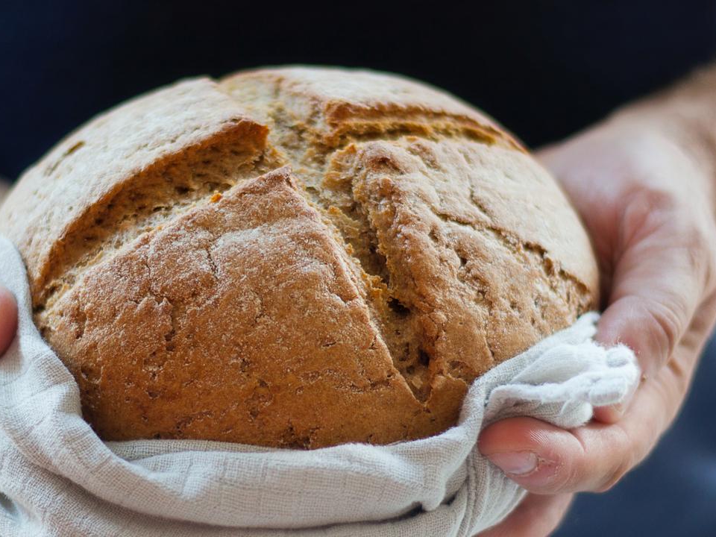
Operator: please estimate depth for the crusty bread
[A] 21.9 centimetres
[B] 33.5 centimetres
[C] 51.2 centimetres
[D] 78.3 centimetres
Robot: [B]
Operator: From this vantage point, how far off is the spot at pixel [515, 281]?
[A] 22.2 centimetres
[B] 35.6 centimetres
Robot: [B]
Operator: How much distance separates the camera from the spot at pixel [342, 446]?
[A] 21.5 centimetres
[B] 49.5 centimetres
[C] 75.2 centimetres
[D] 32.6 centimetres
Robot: [D]
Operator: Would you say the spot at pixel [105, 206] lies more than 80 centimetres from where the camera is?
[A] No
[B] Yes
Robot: [A]
